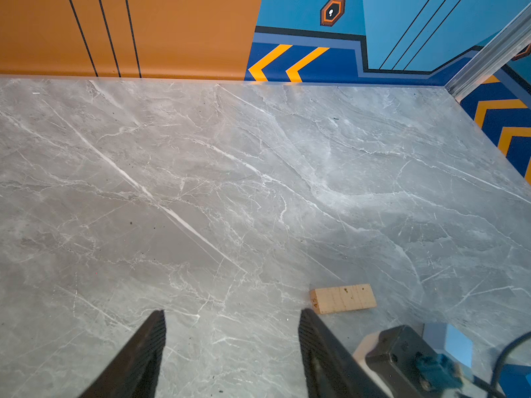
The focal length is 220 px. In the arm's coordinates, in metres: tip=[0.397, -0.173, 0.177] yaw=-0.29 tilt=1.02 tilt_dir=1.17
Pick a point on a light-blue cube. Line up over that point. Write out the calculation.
Light-blue cube: pixel (445, 339)
Spot straight below the gripper: (201, 333)
Gap right in the image: about 0.263 m
Gap up in the image: about -0.006 m
Image right, in the arm's axes = (cos(yaw), sin(yaw)) = (cos(-0.29), sin(-0.29)) = (0.958, -0.286)
Image up, in the arm's axes = (-sin(yaw), cos(yaw)) = (0.286, 0.958)
Move = gap right * image right + gap up * image up = 0.263 * (0.958, -0.286) + (-0.006) * (0.286, 0.958) = (0.250, -0.081) m
Goal = tip + move = (0.397, -0.173) + (0.250, -0.081) = (0.647, -0.254) m
Distance to move = sqrt(0.250^2 + (-0.081)^2) = 0.263 m
Lined up before the move (within 0.02 m)? 0.263 >= 0.02, so no
